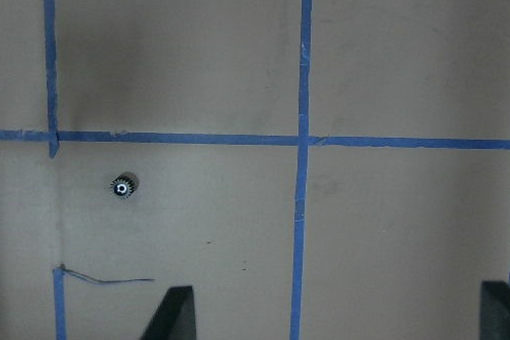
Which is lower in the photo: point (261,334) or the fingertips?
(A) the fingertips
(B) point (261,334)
B
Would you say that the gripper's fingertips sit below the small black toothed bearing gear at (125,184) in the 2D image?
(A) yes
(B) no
A
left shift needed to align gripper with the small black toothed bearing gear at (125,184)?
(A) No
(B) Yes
B
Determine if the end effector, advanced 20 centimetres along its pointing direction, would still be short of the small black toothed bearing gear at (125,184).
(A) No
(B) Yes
B
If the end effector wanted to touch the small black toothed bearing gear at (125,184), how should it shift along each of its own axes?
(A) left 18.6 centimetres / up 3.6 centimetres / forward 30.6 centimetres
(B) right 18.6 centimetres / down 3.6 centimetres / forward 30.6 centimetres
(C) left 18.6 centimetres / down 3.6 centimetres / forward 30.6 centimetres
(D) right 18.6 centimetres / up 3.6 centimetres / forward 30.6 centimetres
C
